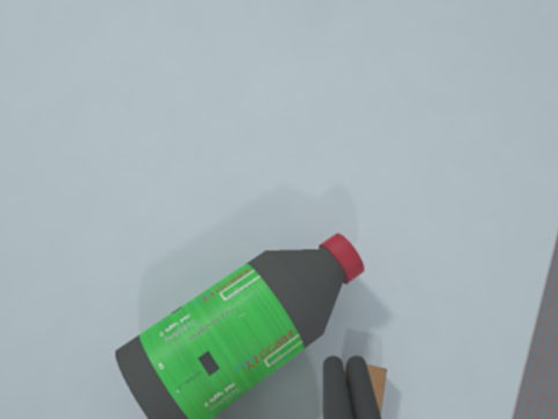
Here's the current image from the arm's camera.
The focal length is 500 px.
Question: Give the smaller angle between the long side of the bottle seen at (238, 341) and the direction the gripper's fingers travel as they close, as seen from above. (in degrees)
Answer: 36°

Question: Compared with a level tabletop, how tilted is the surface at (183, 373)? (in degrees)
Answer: 14°

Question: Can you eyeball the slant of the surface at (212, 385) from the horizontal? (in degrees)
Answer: 42°

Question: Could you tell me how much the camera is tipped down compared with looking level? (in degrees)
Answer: 65°

